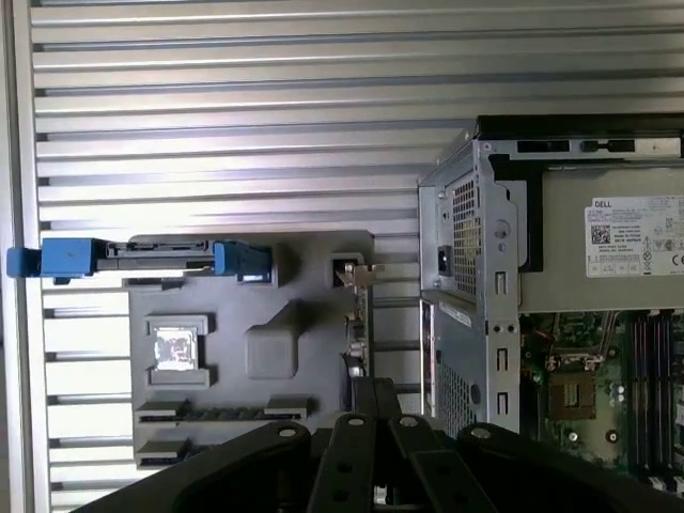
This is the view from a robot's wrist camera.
Input: Say which is more distant from the camera: the spot at pixel (532, 294) or the spot at pixel (277, 262).
Output: spot at pixel (277, 262)
Input: please estimate depth for the ram at (219, 410)
Give it in m. Just the number.
Output: 0.368
Input: Estimate the camera's range to the spot at pixel (406, 385). Give it in m. Just the number.
Output: 0.382
Input: Find the distance between the spot at pixel (445, 324) and the camera. Give it in m. Just the number.
Output: 0.288
Input: how far away is the spot at pixel (423, 428) from the camera in this shot
Give it in m. Just the number.
Output: 0.113
